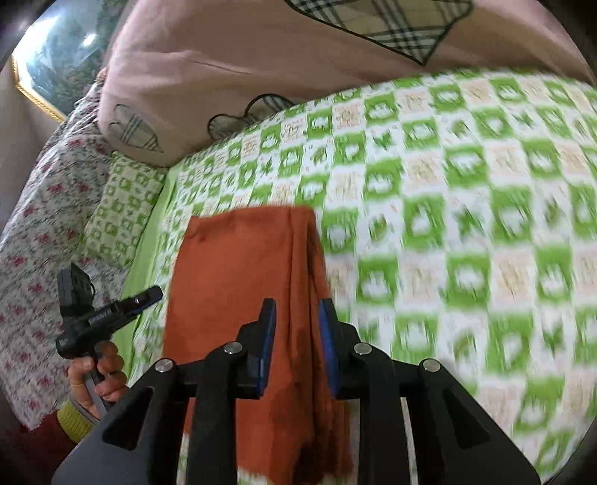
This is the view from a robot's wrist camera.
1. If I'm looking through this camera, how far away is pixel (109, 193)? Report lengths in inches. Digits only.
20.3
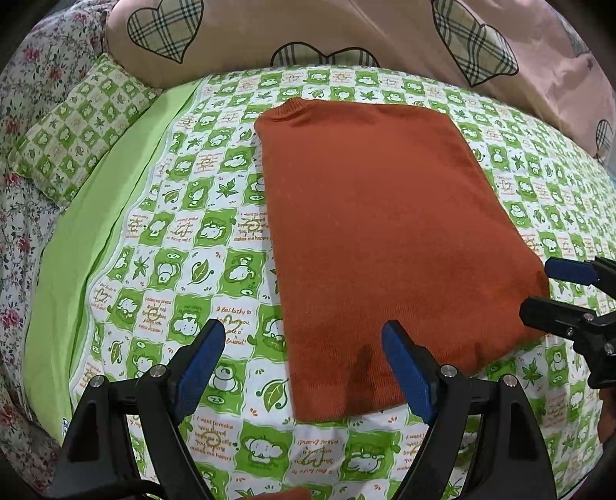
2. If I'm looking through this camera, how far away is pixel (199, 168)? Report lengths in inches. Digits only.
10.4
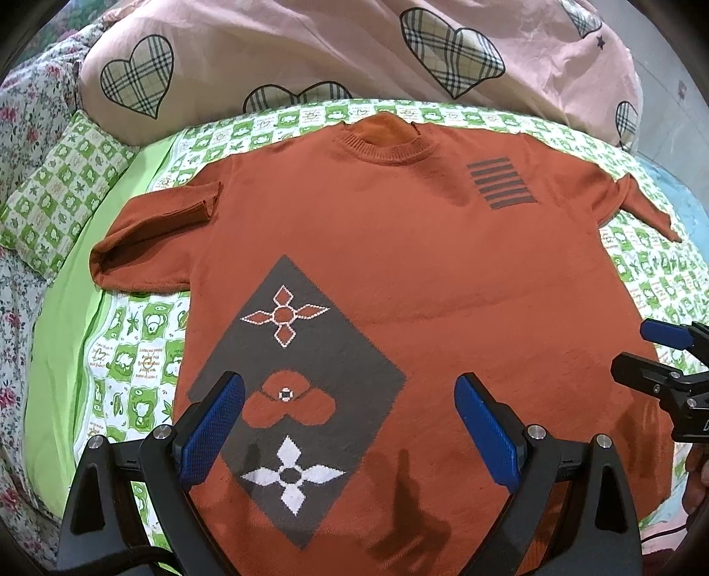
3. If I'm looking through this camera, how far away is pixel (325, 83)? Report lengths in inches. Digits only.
14.7
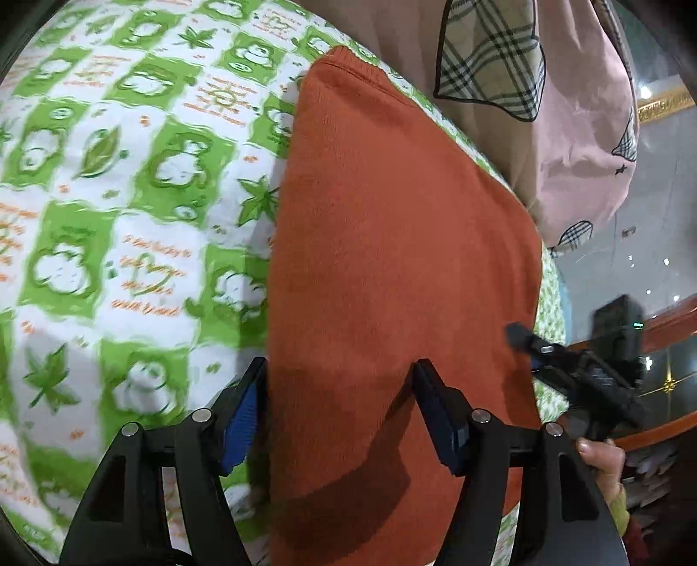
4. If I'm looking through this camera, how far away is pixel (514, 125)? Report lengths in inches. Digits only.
9.5
